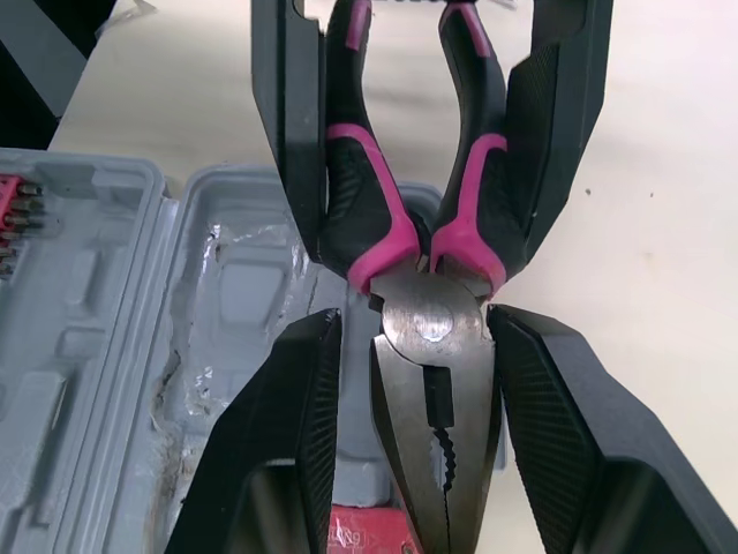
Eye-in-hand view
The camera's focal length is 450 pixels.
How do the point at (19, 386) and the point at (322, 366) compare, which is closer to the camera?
The point at (322, 366)
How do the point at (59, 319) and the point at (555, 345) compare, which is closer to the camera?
The point at (555, 345)
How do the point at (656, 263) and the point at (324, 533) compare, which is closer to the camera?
The point at (324, 533)
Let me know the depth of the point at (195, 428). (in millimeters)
175 mm
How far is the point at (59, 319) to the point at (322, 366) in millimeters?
165 mm
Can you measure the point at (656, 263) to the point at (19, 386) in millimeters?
289 mm
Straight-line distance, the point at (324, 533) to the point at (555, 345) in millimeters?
48 mm
